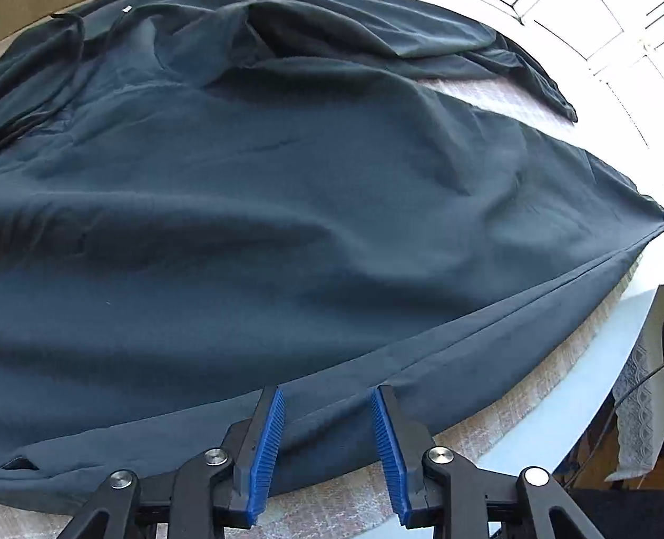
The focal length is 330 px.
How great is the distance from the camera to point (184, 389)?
12.1 cm

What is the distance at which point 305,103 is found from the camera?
185 mm

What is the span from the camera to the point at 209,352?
0.127m

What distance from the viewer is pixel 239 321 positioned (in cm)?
13.6

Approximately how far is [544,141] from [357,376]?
324 millimetres

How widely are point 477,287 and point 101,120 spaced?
0.252m

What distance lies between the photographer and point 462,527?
4.5cm

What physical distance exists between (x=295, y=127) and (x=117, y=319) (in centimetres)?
14.1

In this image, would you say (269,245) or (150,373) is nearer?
(150,373)

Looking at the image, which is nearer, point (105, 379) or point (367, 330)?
point (105, 379)

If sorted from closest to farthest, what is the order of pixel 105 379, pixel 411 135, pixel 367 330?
pixel 105 379, pixel 367 330, pixel 411 135

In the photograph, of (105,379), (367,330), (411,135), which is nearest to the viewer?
(105,379)

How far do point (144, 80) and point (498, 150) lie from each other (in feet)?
0.896

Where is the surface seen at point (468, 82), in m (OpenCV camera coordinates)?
(0.144, -0.204, 0.283)

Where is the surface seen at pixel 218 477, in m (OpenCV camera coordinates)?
(-0.027, 0.049, 0.062)

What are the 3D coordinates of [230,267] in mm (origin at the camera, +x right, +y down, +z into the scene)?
(-47, -1, 144)

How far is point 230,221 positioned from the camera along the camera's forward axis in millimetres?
144

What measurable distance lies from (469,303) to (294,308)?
9.9 cm

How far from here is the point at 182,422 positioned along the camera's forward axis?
0.113 meters

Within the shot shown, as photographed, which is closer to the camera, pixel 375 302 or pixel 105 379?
pixel 105 379

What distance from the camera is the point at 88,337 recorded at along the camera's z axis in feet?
0.366

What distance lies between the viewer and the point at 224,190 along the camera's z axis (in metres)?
0.153

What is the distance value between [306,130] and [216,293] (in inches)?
4.25
